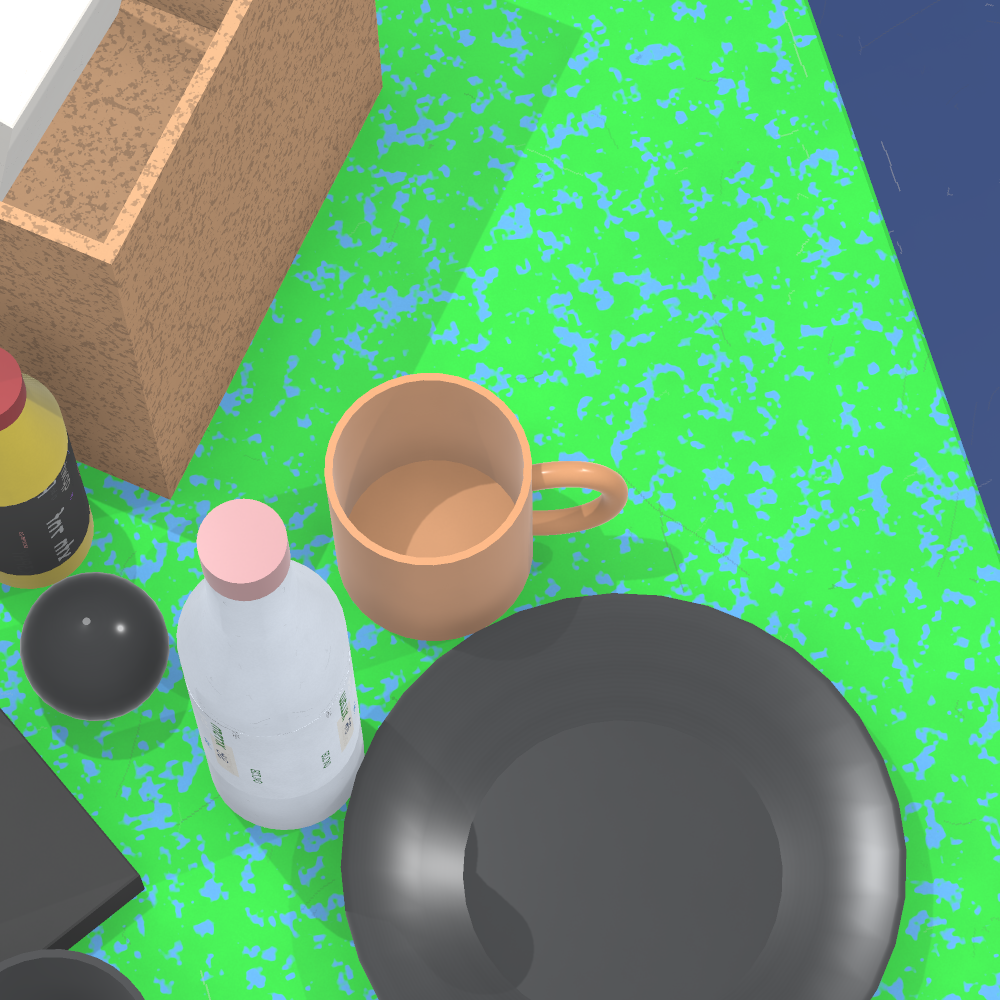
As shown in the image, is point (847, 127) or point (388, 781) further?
point (847, 127)

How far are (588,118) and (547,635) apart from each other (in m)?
0.233

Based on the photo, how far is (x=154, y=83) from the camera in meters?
1.613

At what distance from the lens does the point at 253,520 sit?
1296 millimetres

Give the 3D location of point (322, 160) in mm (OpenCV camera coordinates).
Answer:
(-71, -136, 1566)

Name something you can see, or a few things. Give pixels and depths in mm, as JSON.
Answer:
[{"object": "plate", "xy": [623, 818], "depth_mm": 1493}, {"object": "ball", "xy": [94, 646], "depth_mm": 1468}]

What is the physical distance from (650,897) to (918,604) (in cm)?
15.9

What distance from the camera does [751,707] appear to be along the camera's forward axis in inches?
59.09

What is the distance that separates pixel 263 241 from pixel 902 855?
1.124 feet

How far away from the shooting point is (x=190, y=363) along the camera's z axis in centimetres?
149.5

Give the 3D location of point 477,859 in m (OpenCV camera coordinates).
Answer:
(-0.009, 0.137, 1.488)

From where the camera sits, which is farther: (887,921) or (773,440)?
(773,440)

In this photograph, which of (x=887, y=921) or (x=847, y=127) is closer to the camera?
(x=887, y=921)

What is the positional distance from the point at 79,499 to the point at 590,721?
0.701 feet

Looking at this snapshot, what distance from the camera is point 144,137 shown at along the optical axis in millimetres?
1604

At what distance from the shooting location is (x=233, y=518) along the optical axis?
129.7cm

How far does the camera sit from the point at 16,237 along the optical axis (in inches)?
53.53

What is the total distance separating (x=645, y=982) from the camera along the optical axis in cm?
147.0
